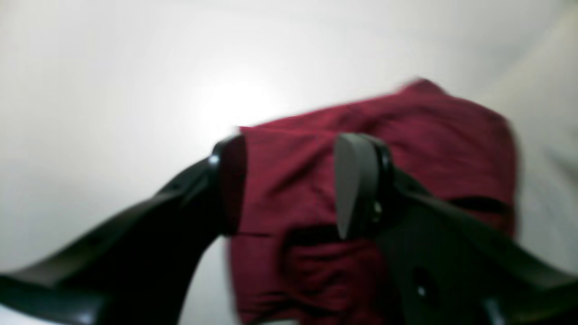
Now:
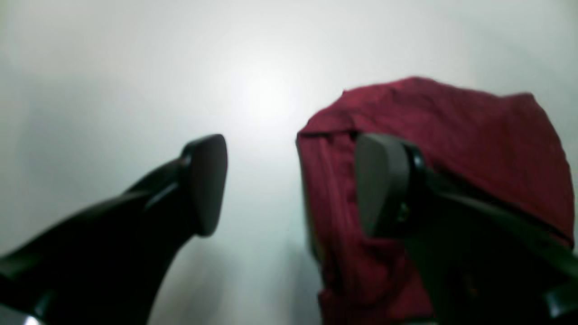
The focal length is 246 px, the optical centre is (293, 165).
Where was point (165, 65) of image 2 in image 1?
[37, 129]
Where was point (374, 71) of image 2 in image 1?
[223, 83]
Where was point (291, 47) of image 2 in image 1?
[143, 83]
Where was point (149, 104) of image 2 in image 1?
[26, 165]
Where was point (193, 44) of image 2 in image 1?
[59, 104]
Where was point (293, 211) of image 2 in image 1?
hidden
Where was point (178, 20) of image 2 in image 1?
[45, 88]
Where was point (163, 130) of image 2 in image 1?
[39, 184]
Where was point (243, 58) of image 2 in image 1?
[101, 104]
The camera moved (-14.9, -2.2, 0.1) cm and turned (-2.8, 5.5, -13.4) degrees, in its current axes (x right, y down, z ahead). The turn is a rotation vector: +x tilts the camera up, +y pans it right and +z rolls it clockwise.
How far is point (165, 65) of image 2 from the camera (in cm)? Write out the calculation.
Match in image 1: (37, 129)
Lens distortion: too large to triangulate
Estimated depth ≈ 20.9 cm
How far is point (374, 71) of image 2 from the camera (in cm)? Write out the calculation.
Match in image 1: (223, 83)
Lens distortion: small
Without the rotation = (223, 83) rotated by (2.8, -5.5, 13.4) degrees = (219, 49)
Shift in x = 219 - 374 = -155 px
Pixels from centre = 219 - 293 = -74 px
Depth = (focal length · move right - pixels from centre · move ahead) / shift = (246 · (-14.9) - (-74) · 0.1) / (-155) = (-3665.4 - (-7.4)) / (-155) = -3658 / (-155) = 23.6 cm
